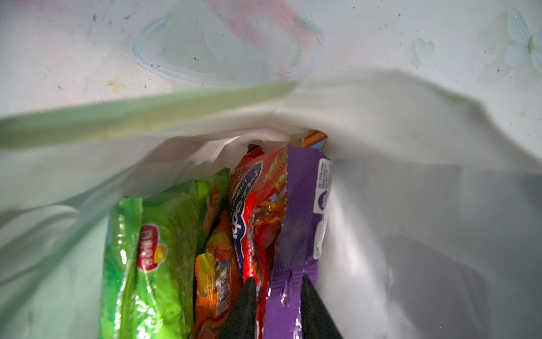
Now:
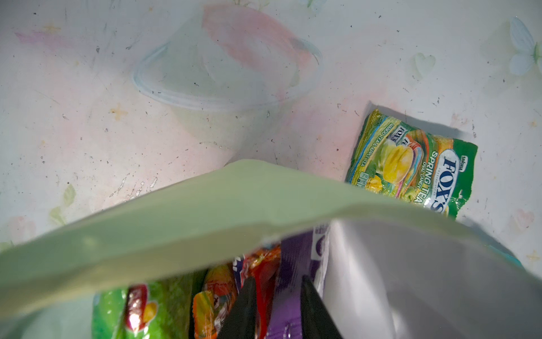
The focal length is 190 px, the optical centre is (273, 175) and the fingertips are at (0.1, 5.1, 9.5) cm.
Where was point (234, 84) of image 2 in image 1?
[235, 61]
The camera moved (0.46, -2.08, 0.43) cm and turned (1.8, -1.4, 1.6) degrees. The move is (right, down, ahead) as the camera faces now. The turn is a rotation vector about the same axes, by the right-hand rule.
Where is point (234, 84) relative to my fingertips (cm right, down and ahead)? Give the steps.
Match in image 1: (235, 61)
Lens distortion: small, but non-square pixels can throw off triangulation
Estimated depth ≈ 28.7 cm
Right of the camera ≈ -5.9 cm
Down from the camera ≈ -12.9 cm
Offset = (right, down, depth) − fingertips = (-5.9, -12.9, 28.7) − (0.1, 5.1, 9.5) = (-6.0, -18.0, 19.2) cm
Between the fingers? no
